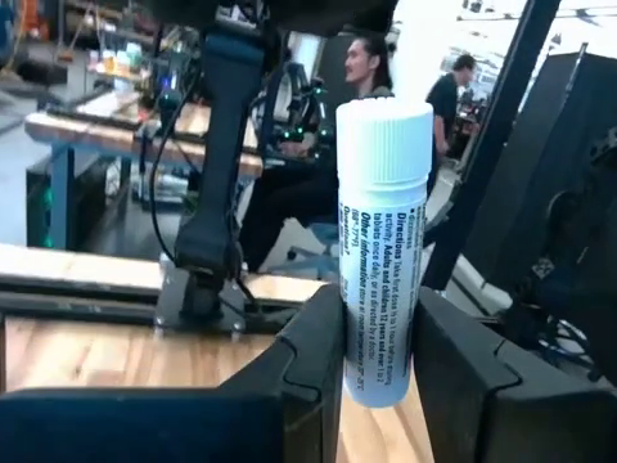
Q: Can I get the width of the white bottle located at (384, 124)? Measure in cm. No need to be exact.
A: My estimate is 2 cm.
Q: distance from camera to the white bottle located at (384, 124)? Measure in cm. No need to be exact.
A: That's 8 cm.
